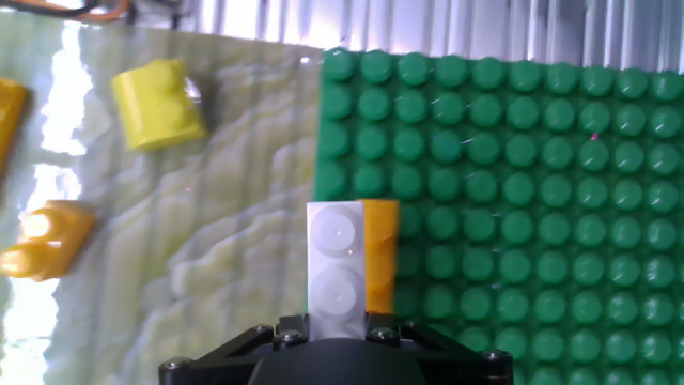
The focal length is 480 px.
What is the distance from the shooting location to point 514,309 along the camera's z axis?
39.6 centimetres

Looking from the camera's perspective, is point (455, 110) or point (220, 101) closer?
point (455, 110)

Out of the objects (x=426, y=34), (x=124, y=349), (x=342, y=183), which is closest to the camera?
(x=342, y=183)

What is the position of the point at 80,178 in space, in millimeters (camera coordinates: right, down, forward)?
(-236, -9, 432)

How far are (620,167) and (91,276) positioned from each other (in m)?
0.470

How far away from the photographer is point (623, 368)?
0.409 meters

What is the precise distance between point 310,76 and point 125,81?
15.9 cm

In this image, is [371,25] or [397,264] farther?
[371,25]

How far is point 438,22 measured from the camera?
0.467 metres

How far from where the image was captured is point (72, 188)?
432 mm

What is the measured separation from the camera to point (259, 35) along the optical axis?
0.452 meters

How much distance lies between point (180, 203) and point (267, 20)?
0.188 metres

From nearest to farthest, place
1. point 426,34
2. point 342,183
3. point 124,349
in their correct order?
point 342,183
point 124,349
point 426,34

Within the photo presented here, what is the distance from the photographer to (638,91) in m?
0.414

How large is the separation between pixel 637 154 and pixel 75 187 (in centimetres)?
49.0

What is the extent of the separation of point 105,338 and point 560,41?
509 mm

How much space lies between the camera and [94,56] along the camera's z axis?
0.437 m

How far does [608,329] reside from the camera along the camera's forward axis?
409mm

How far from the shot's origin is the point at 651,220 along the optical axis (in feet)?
1.376

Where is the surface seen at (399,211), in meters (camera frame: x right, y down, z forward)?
(0.044, 0.019, 0.394)

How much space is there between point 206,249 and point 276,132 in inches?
4.91

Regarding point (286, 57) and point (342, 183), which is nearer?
point (342, 183)

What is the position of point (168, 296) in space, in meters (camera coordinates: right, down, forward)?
(-0.159, 0.097, 0.435)
